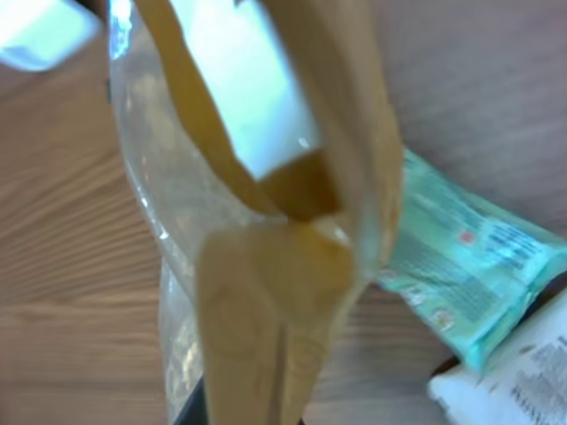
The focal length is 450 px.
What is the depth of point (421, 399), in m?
0.268
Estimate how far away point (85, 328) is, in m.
0.401
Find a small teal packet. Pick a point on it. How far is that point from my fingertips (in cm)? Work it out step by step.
Where the fingertips would meet: pixel (238, 384), depth ≈ 9.5 cm
Small teal packet: pixel (475, 261), depth ≈ 23.2 cm
Forward = object depth − fingertip depth = 23.2 − 9.5 = 13.7 cm
Right of the fingertips ≈ 12.3 cm
Down from the fingertips ≈ -1.3 cm
Distance = √(forward² + right² + down²) = √(13.7² + 12.3² + (-1.3)²) = 18.5 cm
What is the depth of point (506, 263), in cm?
22.4
